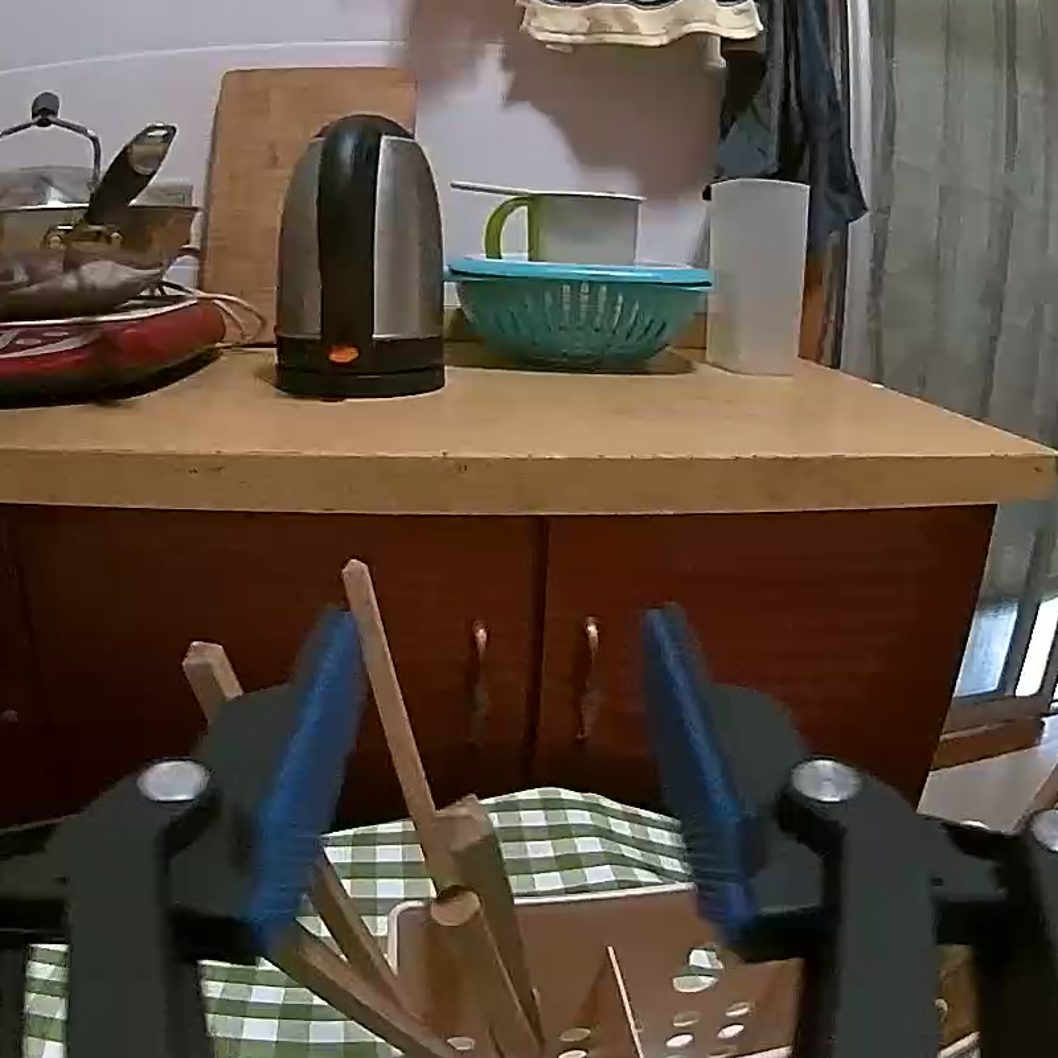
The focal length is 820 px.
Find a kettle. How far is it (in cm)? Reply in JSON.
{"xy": [360, 261], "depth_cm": 61.9}
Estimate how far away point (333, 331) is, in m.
0.63
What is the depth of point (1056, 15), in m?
1.23
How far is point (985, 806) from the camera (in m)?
1.19
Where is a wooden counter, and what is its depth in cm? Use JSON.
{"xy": [373, 446], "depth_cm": 50.8}
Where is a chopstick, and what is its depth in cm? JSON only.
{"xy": [393, 710], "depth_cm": 19.3}
